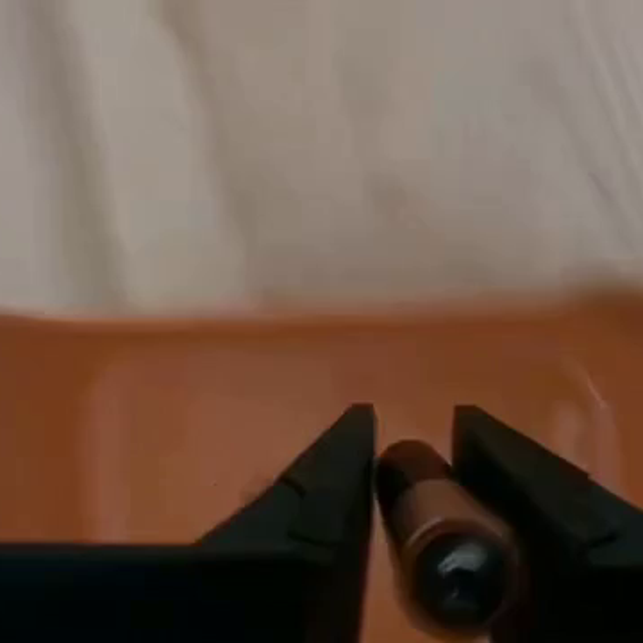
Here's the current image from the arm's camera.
Query: Depth of the copper-tipped battery at column 452, row 542 from the viewer? Round it.
Result: Its depth is about 3in.
